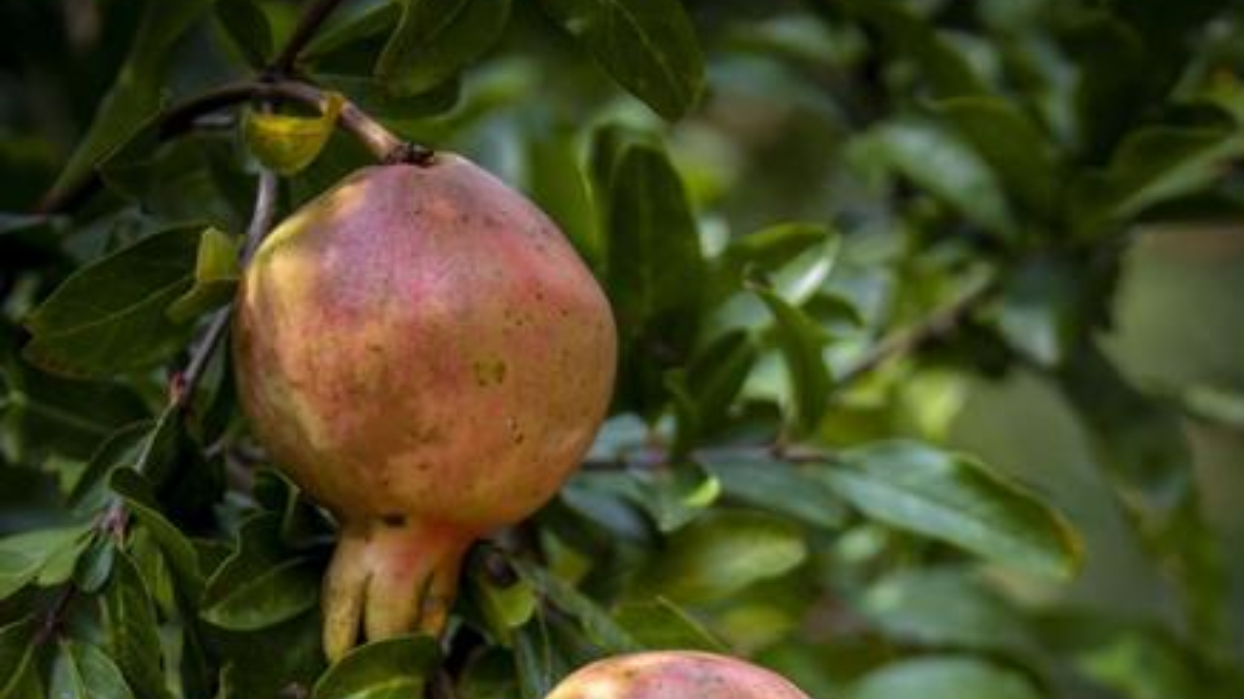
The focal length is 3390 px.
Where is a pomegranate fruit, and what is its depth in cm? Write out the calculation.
Location: (417, 378)
Opposite edges: (395, 629), (440, 155)
Apparent size = √((440 - 395)² + (629 - 155)²) = 476 px
Physical size ≈ 9.9 cm
Depth = focal length · physical size / apparent size = 3390 · 9.9 / 476 = 70.5 cm
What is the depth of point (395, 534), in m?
0.720
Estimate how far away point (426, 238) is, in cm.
69.7
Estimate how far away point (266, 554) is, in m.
0.736
